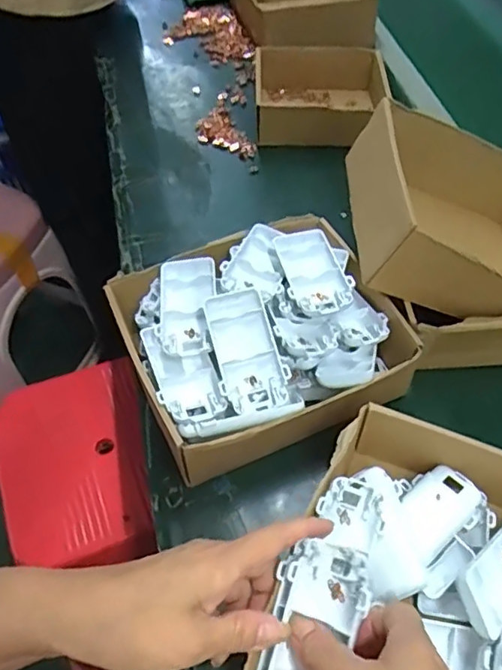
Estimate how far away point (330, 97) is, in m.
0.696
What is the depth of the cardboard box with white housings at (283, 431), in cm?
47.2
